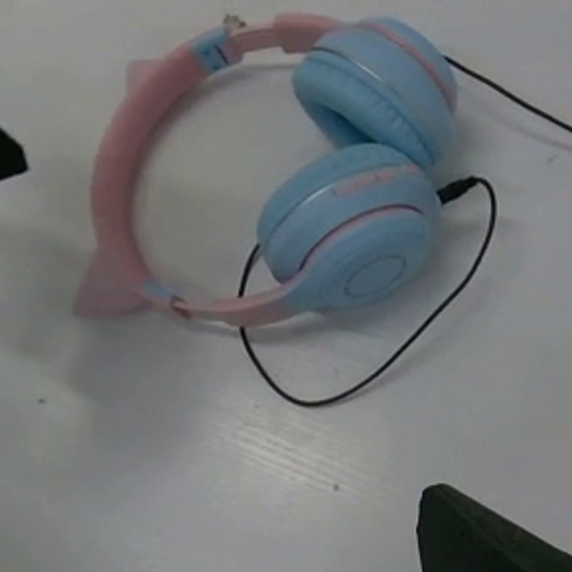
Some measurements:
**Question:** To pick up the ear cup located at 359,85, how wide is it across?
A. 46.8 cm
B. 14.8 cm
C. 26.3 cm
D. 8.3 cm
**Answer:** D.

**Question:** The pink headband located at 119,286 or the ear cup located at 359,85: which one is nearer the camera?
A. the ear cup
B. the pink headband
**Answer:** A.

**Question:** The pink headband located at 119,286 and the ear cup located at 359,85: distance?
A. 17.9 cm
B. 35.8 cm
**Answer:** A.

